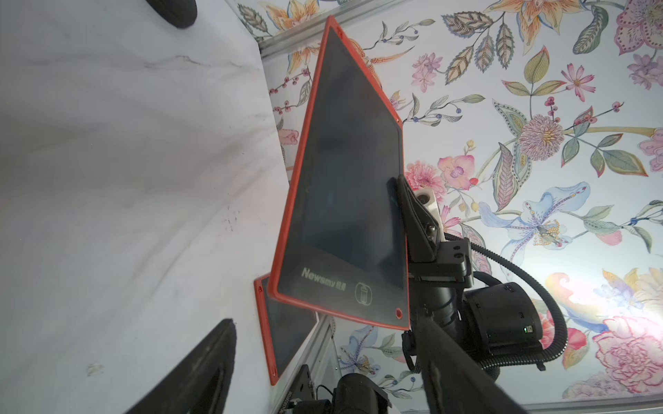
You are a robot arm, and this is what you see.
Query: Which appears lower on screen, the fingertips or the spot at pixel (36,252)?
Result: the fingertips
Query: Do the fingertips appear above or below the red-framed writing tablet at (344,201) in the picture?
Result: below
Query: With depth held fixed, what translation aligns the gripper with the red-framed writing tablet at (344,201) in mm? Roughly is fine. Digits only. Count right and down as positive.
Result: [10, -20]
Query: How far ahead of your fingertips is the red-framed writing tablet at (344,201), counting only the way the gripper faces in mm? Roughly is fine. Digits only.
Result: 74
